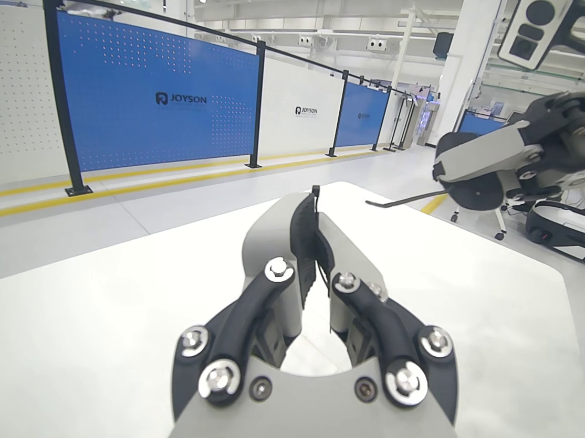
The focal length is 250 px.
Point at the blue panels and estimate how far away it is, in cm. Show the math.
Location: (144, 94)
Edges: (66, 92), (257, 72)
Apparent size = √((257 − 66)² + (92 − 72)²) = 192 px
Real size ≈ 138.6 cm
Depth = focal length × real size / apparent size = 250 × 138.6 / 192 = 180.5 cm
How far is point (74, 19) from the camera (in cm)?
127.4
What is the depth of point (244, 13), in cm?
549.4
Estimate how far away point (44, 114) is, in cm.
136.5
